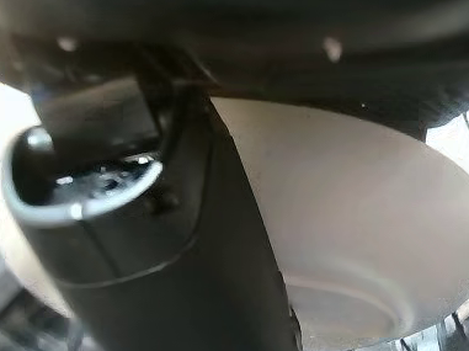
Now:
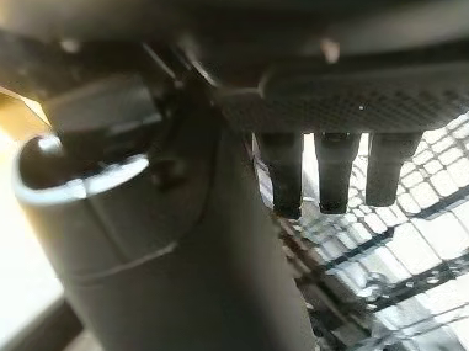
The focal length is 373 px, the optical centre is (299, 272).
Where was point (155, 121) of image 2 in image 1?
on the gripper
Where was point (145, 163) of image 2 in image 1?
moved
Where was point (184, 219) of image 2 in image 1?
on the gripper
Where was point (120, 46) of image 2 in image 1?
on the gripper
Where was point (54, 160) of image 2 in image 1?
on the gripper
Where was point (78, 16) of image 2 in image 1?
on the gripper
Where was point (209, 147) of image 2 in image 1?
on the gripper
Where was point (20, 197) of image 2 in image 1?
on the gripper
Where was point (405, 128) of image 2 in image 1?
on the gripper
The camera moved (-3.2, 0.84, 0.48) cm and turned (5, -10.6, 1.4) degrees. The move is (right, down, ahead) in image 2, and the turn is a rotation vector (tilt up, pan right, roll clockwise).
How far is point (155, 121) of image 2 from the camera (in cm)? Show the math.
Same point in image 1: it moves with the camera, so can't triangulate
Depth by eye ~ 4.8 cm
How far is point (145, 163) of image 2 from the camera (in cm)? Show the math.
Same point in image 1: it moved, so can't triangulate
Depth by eye ~ 4.8 cm
